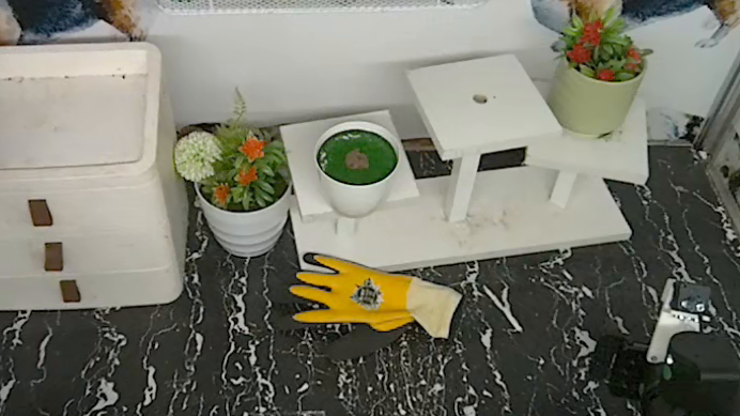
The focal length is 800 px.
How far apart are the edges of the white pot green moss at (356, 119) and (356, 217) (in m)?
0.116
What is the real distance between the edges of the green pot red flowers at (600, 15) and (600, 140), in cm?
17.6
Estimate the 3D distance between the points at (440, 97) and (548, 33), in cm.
24.2
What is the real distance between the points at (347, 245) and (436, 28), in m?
0.331
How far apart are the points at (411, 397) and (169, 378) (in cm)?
30.0
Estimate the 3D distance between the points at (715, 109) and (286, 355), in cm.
76.3
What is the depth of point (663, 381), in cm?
76.5
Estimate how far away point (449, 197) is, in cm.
110.9
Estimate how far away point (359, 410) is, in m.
0.962
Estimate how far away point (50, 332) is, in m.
1.040
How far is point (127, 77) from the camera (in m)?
0.993
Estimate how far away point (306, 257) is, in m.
1.077
